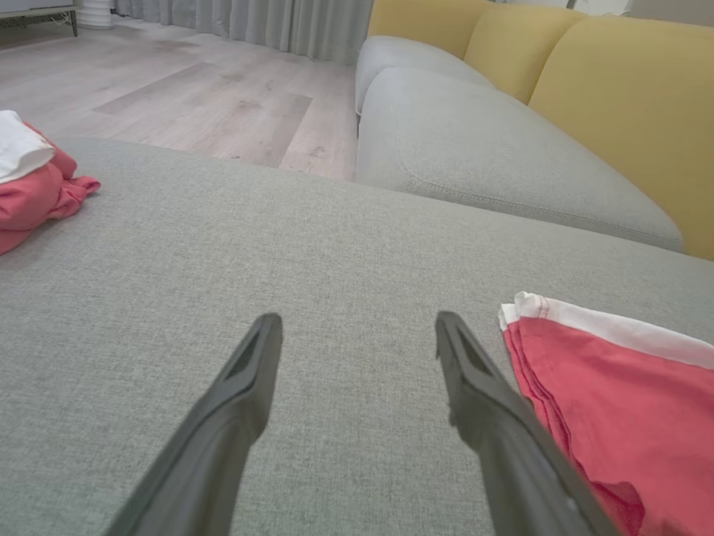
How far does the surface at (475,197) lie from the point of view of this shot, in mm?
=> Estimated at 617 millimetres.
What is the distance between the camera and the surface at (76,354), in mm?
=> Roughly 190 millimetres.
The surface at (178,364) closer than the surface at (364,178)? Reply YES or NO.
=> YES.
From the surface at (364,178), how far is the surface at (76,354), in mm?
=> About 712 millimetres, straight-line.
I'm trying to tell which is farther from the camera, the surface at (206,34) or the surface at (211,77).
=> The surface at (206,34), I'd say.
